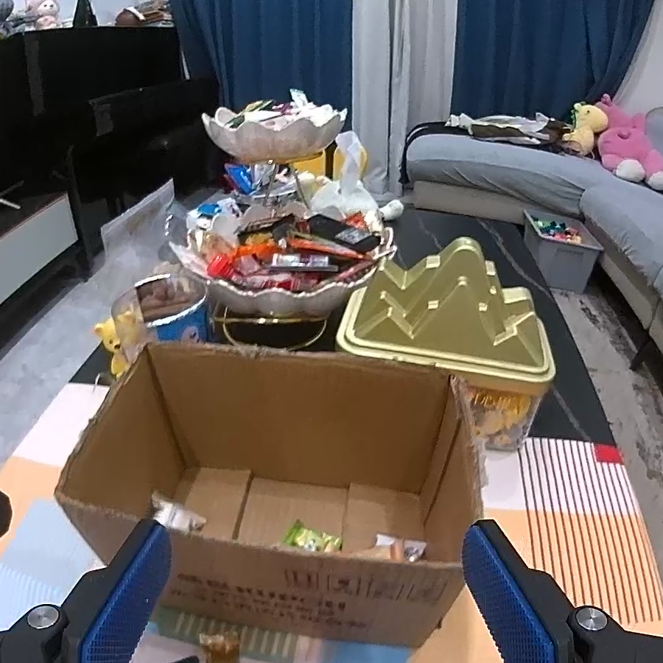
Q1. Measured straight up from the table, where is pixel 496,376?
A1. approx. 3.8 inches

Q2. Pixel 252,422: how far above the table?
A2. approx. 3.3 inches

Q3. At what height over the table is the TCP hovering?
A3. approx. 8.9 inches

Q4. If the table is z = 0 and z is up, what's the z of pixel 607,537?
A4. approx. 0.0 inches

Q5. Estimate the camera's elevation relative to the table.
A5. approx. 13.4 inches

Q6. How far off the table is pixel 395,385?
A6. approx. 5.3 inches

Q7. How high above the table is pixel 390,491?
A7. approx. 0.6 inches

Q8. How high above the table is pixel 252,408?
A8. approx. 3.9 inches

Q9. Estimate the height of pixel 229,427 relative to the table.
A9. approx. 2.9 inches

